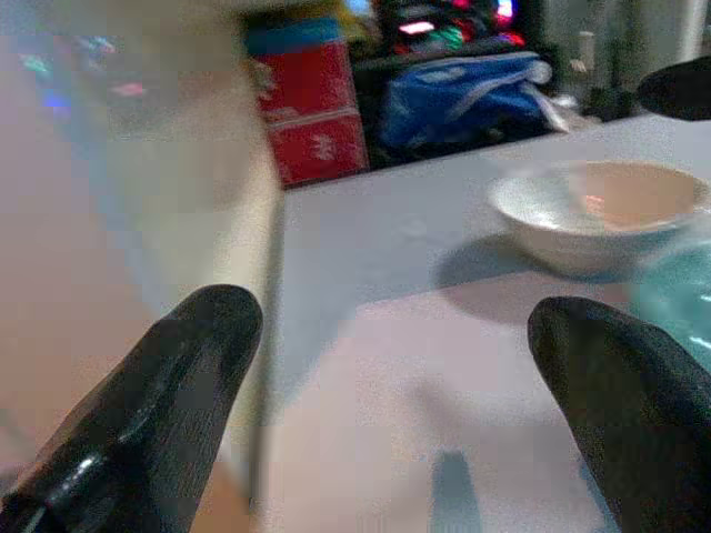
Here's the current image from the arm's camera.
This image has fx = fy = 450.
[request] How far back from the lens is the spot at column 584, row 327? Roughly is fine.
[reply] About 8 centimetres.
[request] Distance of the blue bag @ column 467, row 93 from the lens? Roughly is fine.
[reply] About 79 centimetres.
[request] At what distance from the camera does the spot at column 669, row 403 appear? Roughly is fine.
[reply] About 6 centimetres.
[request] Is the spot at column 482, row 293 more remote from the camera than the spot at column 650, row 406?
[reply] Yes.
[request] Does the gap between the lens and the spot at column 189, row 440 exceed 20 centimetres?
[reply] No.
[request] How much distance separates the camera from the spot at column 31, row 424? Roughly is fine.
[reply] About 22 centimetres.
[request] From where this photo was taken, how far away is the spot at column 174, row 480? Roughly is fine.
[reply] About 7 centimetres.
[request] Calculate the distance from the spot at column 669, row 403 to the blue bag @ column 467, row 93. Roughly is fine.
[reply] About 81 centimetres.
